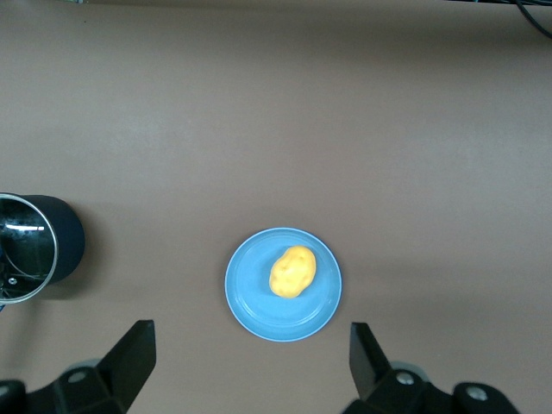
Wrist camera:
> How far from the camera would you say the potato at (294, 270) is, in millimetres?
542 mm
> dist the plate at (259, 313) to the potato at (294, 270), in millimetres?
115 mm
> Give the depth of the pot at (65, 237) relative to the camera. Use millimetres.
530 mm
